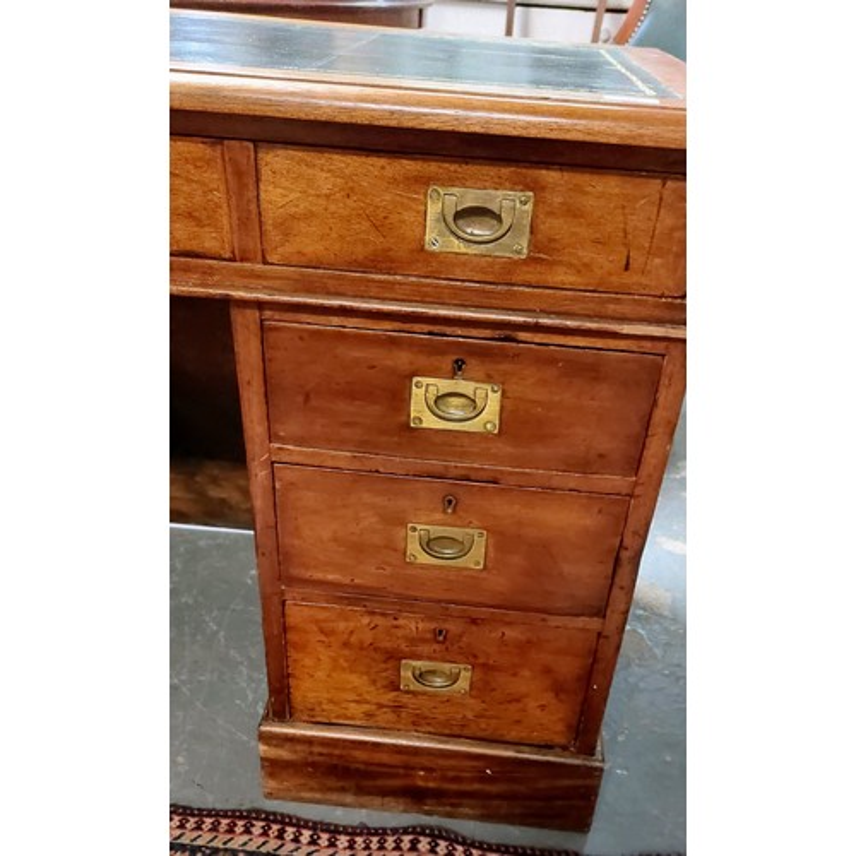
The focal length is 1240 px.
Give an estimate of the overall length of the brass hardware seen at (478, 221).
That's around 9.6 centimeters.
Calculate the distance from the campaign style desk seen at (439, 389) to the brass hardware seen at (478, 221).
Close to 18.5 centimeters.
